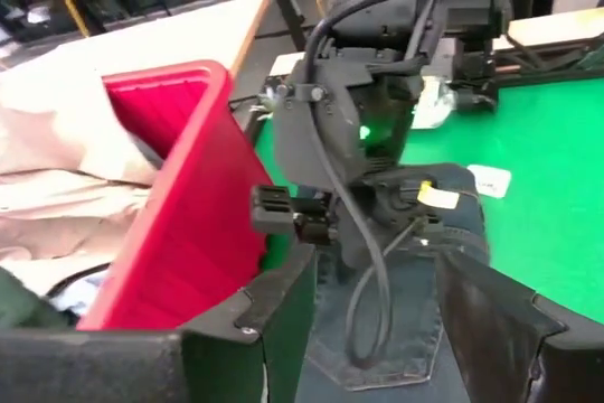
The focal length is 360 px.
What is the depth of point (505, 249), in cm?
40.5
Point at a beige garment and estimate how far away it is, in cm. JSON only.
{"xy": [65, 172], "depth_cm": 43.5}
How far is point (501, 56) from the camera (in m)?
0.56
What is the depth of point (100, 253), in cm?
43.3
